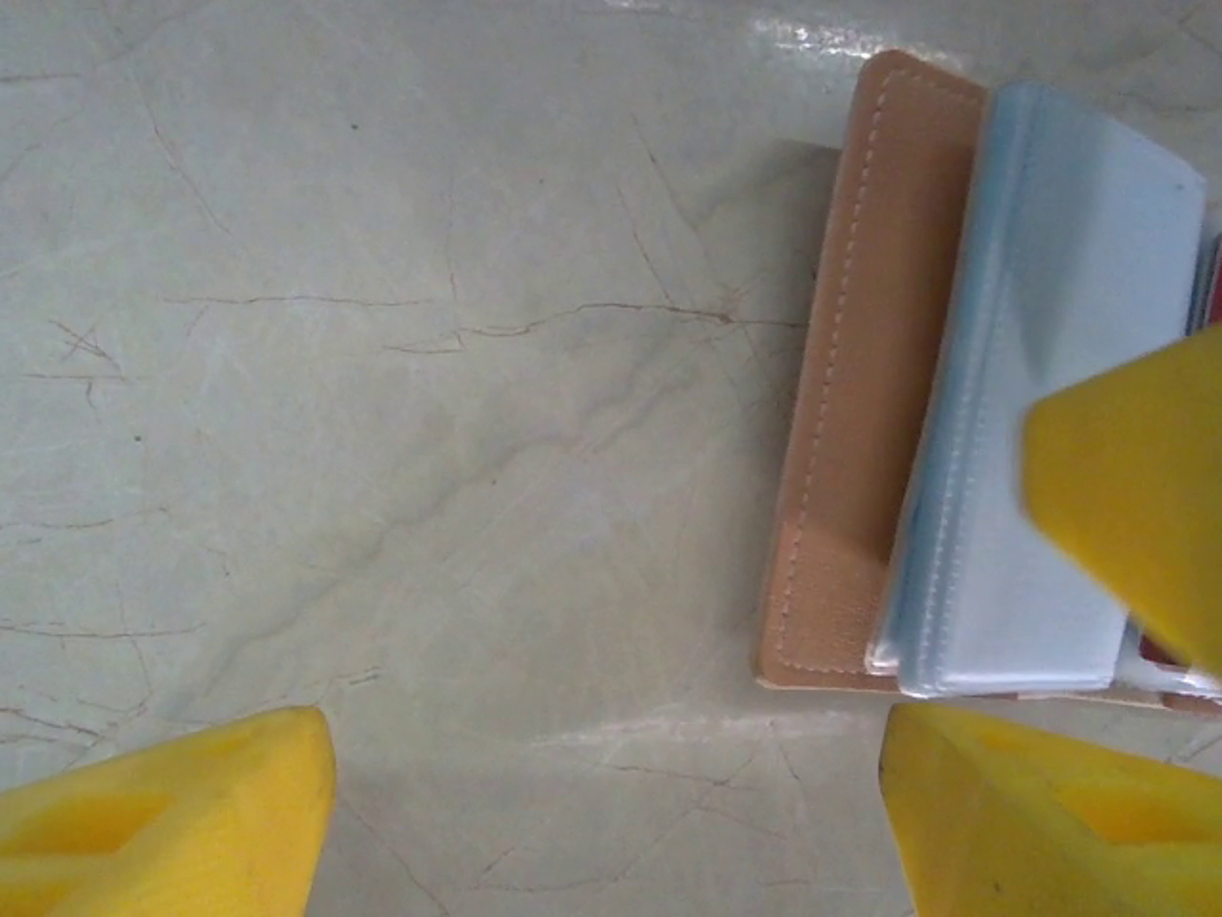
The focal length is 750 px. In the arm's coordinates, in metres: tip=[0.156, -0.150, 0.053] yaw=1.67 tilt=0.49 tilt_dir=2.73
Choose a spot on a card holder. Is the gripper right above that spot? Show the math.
Card holder: at (913, 119)
Going straight down, the gripper lands at: (548, 657)
Error right in the image ≈ 0.055 m
Error up in the image ≈ 0.089 m
Image right, in the arm's axes = (cos(yaw), sin(yaw)) = (cos(1.67), sin(1.67)) = (-0.099, 0.995)
Image up, in the arm's axes = (-sin(yaw), cos(yaw)) = (-0.995, -0.099)
Move = error right * image right + error up * image up = 0.055 * (-0.099, 0.995) + 0.089 * (-0.995, -0.099) = (-0.094, 0.046) m
Target = tip + move = (0.156, -0.150) + (-0.094, 0.046) = (0.062, -0.104) m
Length of the move = sqrt((-0.094)^2 + 0.046^2) = 0.105 m
Lined up (within 0.02 m)? 0.105 >= 0.02, so no
